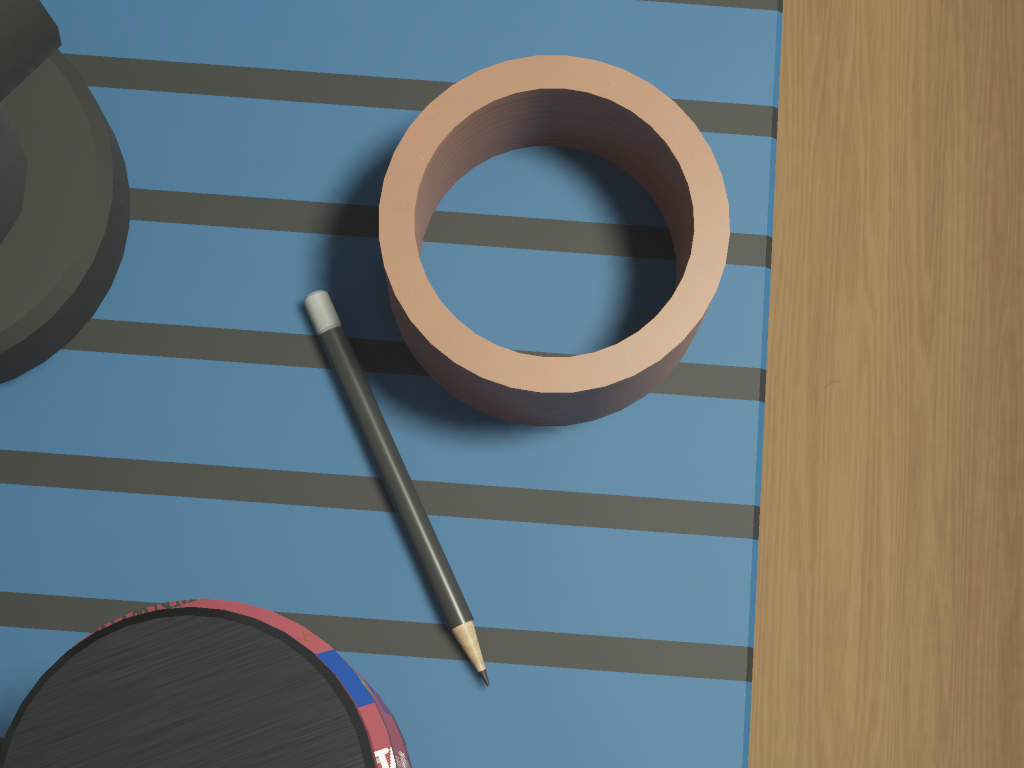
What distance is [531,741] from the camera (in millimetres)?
539

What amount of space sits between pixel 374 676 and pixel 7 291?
148 mm

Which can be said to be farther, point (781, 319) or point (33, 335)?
point (781, 319)

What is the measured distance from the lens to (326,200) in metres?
0.571

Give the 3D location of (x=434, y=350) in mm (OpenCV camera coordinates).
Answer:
(-21, -9, 518)

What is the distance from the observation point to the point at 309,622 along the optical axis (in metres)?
0.545

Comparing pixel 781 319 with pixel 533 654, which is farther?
pixel 781 319

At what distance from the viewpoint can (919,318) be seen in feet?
3.947

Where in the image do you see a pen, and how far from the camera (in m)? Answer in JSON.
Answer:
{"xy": [394, 476], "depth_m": 0.546}

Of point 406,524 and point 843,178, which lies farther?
point 843,178

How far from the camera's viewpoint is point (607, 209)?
572 millimetres

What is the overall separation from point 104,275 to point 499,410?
4.70 inches

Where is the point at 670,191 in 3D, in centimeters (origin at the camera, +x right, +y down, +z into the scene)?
(4.5, -5.5, 54.9)

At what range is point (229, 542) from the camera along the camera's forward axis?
1.802 feet

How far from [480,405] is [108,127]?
0.438 feet

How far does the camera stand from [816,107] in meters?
1.231

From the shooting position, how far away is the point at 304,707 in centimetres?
40.4

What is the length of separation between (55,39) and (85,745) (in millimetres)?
162
